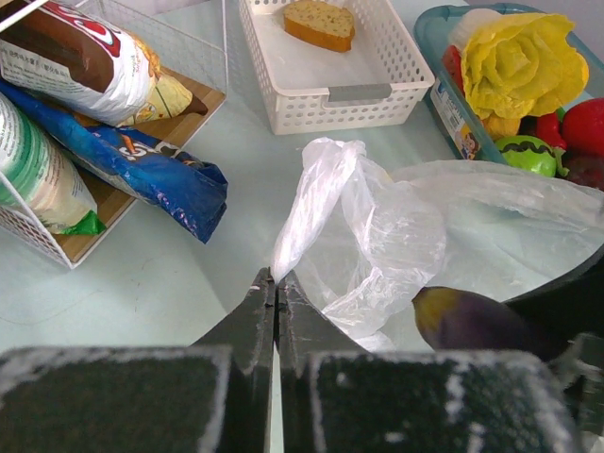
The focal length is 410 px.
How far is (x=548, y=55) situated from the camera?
48.5cm

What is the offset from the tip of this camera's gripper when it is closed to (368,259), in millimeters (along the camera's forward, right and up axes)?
(53, 41, 3)

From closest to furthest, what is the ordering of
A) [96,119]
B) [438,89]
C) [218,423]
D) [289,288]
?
[218,423] → [289,288] → [96,119] → [438,89]

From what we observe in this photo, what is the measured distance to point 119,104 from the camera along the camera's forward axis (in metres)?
0.379

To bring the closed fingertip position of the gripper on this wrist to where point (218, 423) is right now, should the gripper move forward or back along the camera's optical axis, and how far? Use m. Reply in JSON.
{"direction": "back", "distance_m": 0.115}

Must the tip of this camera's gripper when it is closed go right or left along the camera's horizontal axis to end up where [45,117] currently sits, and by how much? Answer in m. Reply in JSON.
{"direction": "left", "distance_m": 0.210}

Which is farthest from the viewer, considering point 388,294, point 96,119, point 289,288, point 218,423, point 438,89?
point 438,89

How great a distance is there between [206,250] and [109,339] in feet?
0.422

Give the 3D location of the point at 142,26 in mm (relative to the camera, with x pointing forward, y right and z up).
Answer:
(612, -246, 308)

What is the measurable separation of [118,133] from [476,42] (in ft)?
1.384

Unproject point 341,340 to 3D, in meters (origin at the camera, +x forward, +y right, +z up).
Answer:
(0.085, 0.008, -0.024)

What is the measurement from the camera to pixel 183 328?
39.1 cm

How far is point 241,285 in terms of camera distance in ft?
1.386

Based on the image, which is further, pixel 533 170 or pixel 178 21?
pixel 178 21

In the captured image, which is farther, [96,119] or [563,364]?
[96,119]

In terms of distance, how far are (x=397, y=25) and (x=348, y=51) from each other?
9.7 centimetres

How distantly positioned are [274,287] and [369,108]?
0.442 meters

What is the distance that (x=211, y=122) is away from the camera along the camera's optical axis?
53.0 centimetres

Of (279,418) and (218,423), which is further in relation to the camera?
(279,418)

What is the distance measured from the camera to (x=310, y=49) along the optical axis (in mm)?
633

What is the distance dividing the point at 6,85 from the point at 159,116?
173mm

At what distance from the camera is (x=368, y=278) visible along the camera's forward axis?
0.200 meters

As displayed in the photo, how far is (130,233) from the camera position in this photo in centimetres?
43.3

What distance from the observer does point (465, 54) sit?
1.597 ft

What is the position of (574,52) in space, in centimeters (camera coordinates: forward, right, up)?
(47.9, 31.4, 20.1)

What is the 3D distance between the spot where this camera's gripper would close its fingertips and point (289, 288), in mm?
28

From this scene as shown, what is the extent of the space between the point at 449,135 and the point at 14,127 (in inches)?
19.21
